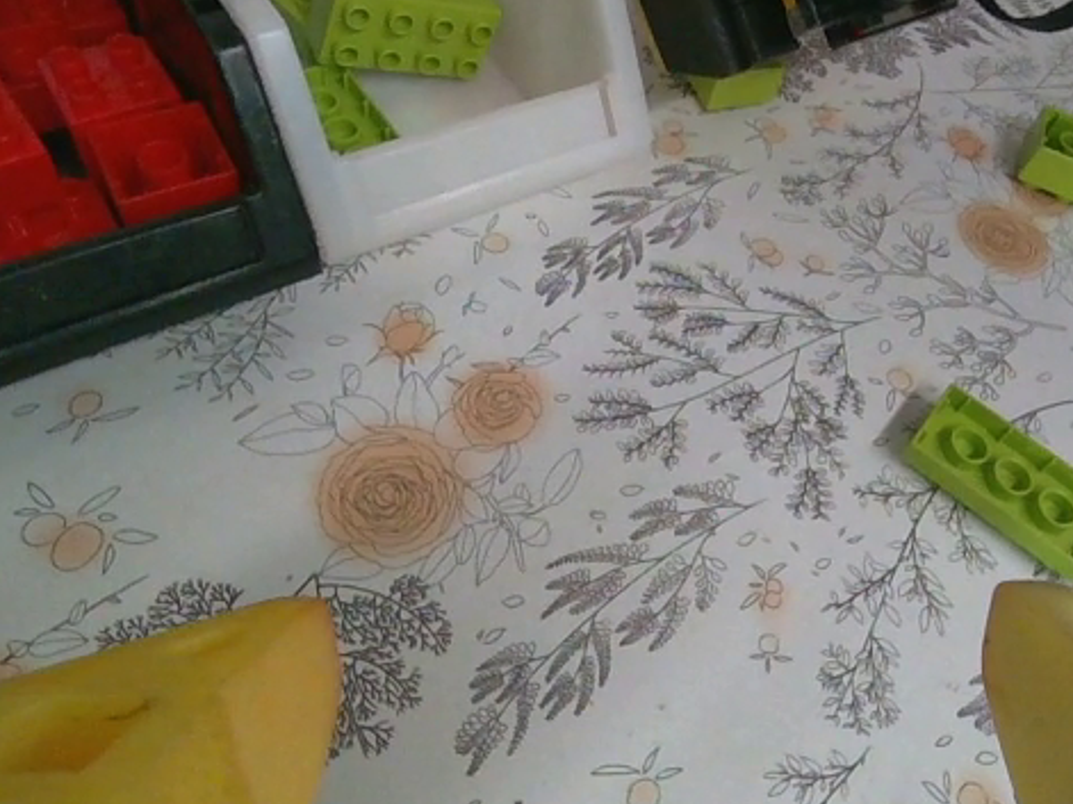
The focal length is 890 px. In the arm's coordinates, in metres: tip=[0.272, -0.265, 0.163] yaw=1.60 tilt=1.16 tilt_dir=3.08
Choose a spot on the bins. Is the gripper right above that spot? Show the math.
Bins: pixel (477, 151)
Where the gripper would land: below the image
Gap right in the image ≈ -0.036 m
Gap up in the image ≈ 0.183 m
Image right, in the arm's axes = (cos(yaw), sin(yaw)) = (cos(1.60), sin(1.60)) = (-0.029, 1.000)
Image up, in the arm's axes = (-sin(yaw), cos(yaw)) = (-1.000, -0.029)
Move = gap right · image right + gap up · image up = -0.036 · (-0.029, 1.000) + 0.183 · (-1.000, -0.029) = (-0.182, -0.041) m
Target = tip + move = (0.272, -0.265) + (-0.182, -0.041) = (0.090, -0.306) m
Length of the move = √((-0.182)² + (-0.041)²) = 0.187 m
Lined up (within 0.02 m)? 0.187 ≥ 0.02, so no
